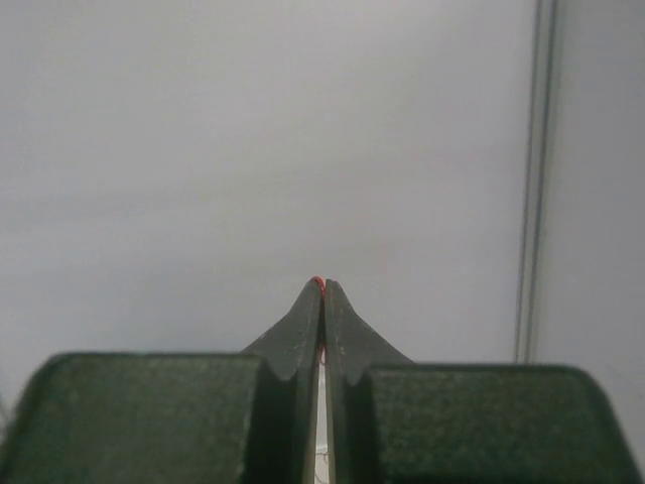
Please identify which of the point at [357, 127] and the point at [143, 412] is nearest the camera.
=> point at [143, 412]
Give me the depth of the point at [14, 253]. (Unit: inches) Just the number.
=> 30.3
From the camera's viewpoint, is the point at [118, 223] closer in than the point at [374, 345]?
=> No.
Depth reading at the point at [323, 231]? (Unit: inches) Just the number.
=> 28.6
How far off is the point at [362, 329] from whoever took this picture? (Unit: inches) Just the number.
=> 3.8
